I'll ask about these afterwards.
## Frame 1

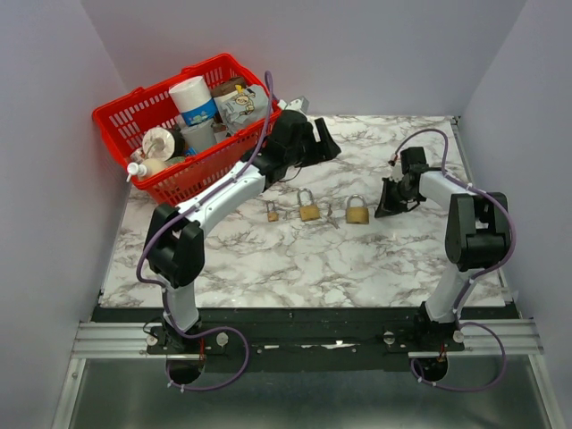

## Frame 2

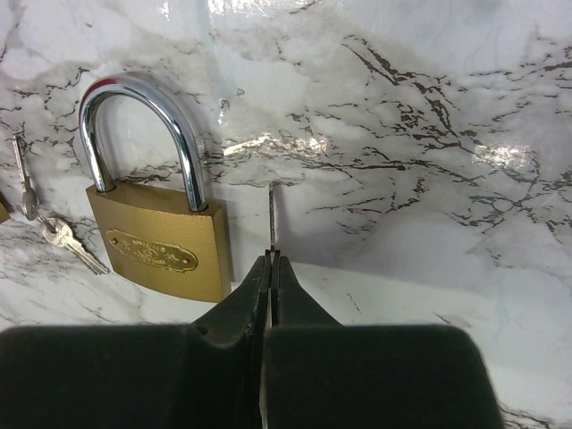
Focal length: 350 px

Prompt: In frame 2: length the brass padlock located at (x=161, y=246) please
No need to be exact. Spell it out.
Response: ten centimetres

